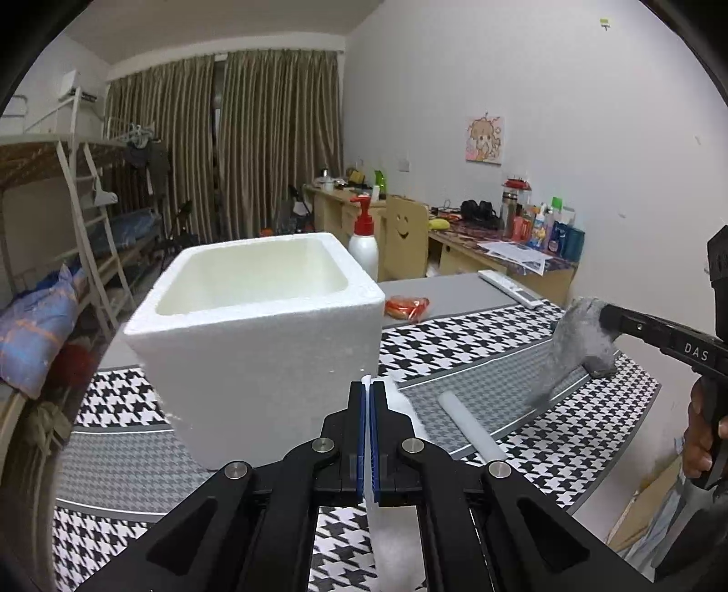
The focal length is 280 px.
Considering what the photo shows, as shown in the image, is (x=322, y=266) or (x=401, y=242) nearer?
(x=322, y=266)

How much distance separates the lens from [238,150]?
2.824 metres

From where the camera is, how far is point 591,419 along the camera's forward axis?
267mm

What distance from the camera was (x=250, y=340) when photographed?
0.506 ft

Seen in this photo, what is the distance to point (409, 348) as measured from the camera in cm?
40.2

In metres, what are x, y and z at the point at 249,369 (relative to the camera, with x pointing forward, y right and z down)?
(0.164, -0.074, 0.033)

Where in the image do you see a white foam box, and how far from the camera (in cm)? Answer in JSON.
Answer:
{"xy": [255, 328], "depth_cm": 15.2}

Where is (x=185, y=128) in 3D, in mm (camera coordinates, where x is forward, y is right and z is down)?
(2361, -2260, -2359)

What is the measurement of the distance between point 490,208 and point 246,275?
4.596ft

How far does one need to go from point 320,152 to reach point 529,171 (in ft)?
9.803

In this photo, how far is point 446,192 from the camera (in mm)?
1754

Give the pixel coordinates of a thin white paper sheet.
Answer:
(396, 403)

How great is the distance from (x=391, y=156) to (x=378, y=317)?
2.602m

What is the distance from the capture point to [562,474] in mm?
208

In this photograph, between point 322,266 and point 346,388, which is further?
point 322,266

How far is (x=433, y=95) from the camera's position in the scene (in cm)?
155.1

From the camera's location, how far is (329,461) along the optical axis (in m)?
0.071

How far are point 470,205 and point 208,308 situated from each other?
139.4 cm

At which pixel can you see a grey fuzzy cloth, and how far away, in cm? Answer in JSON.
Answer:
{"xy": [573, 346], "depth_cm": 16.9}

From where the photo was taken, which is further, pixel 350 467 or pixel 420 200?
pixel 420 200
